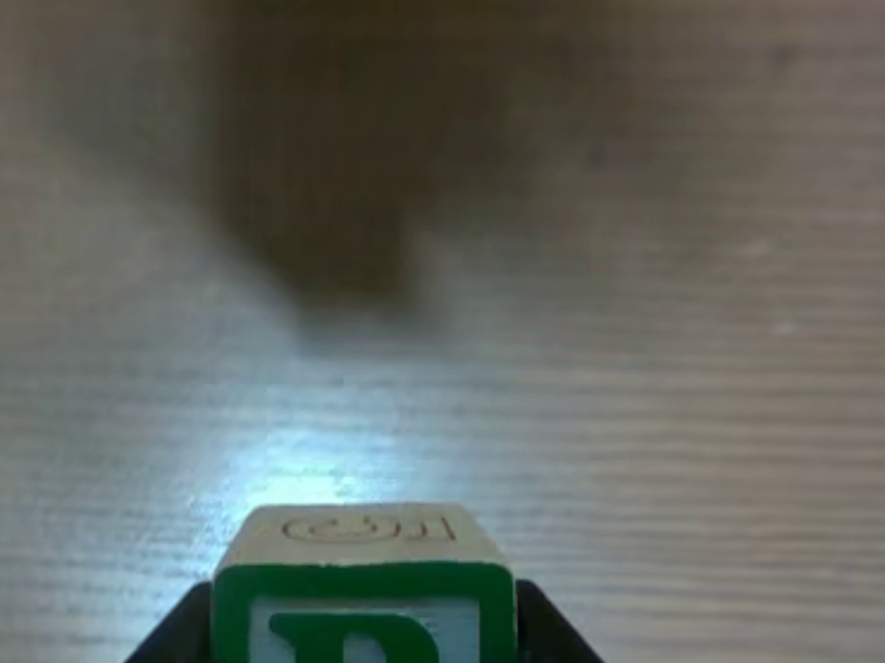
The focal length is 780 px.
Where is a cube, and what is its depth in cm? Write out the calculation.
Location: (361, 592)
Edge pixels: (213, 645), (514, 645)
Size in pixels = 514 − 213 = 301 px
Real size ≈ 3.0 cm
Depth = focal length × real size ÷ size in pixels = 780 × 3.0 ÷ 301 = 7.8 cm
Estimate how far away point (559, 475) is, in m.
0.162
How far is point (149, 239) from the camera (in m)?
0.146
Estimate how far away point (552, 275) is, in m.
0.151
